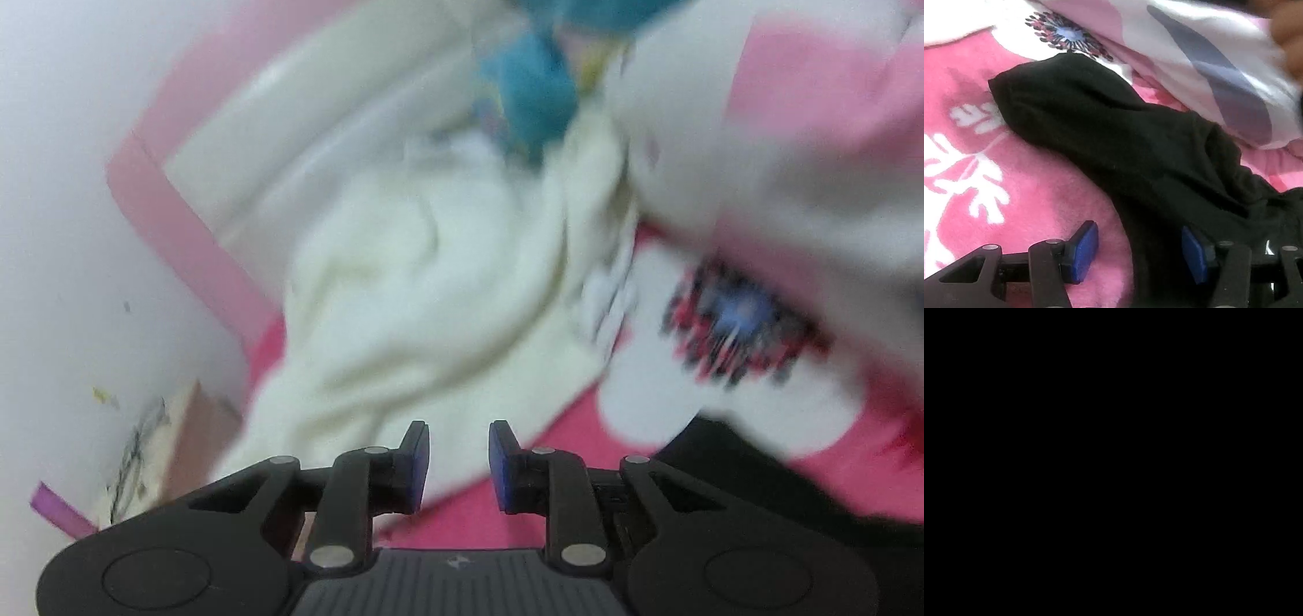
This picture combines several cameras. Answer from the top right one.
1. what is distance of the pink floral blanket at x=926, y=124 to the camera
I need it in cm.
About 15.0 cm
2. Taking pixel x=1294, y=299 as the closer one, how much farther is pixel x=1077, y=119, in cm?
About 14.4 cm
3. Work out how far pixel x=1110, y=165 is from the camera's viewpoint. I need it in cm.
About 18.7 cm
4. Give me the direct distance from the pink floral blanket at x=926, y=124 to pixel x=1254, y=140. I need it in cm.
About 37.1 cm
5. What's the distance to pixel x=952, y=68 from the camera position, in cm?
About 20.1 cm
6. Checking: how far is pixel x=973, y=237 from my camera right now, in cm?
About 12.1 cm
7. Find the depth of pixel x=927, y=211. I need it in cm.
About 11.6 cm
